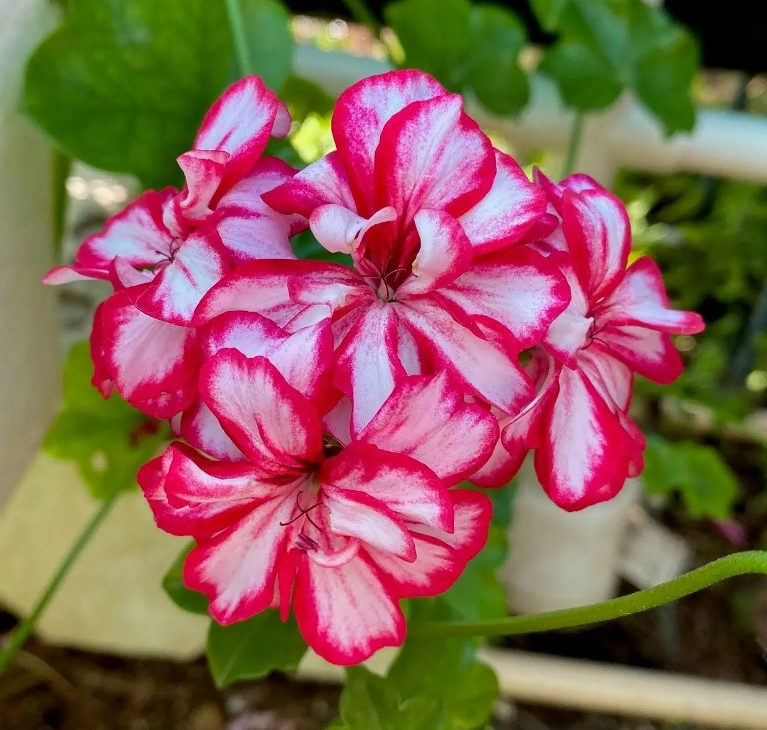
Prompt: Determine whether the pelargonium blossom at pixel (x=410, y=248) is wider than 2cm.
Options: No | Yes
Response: Yes

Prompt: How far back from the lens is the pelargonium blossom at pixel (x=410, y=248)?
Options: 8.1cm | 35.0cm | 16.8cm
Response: 16.8cm

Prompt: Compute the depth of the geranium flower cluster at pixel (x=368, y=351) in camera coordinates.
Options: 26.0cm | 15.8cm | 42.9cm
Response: 15.8cm

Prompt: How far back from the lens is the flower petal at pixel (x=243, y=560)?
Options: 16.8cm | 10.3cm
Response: 16.8cm

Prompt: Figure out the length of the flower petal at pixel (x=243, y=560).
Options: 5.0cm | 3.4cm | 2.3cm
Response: 2.3cm

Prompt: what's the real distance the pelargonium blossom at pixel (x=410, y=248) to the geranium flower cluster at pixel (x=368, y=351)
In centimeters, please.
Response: 1.9cm.

